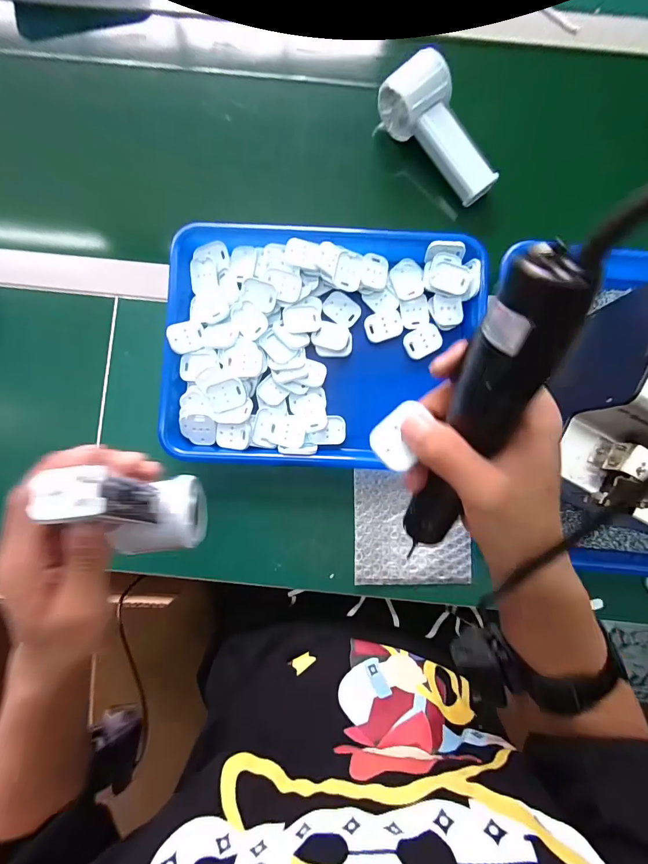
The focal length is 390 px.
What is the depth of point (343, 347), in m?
0.40
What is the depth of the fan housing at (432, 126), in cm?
41.6
